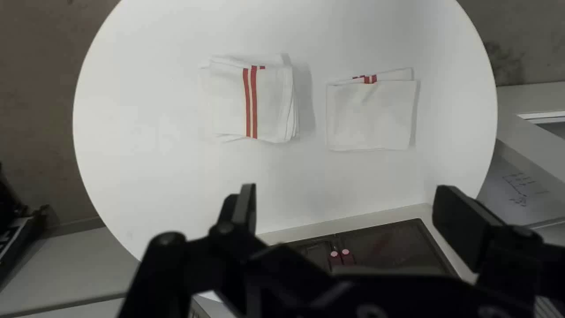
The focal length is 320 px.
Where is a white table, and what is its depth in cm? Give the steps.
Pixel: (154, 155)
Edge pixels: (72, 115), (494, 142)
Apparent span = √((494 - 72)² + (142 - 115)²) = 423 px
Real span ≈ 89.8 cm
Distance from the camera = focal length × real span / apparent span = 320 × 89.8 / 423 = 67.9 cm
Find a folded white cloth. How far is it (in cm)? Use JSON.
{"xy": [371, 116], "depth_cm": 65.4}
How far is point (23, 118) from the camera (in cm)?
144.6
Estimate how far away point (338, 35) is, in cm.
59.5
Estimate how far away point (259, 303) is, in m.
0.097
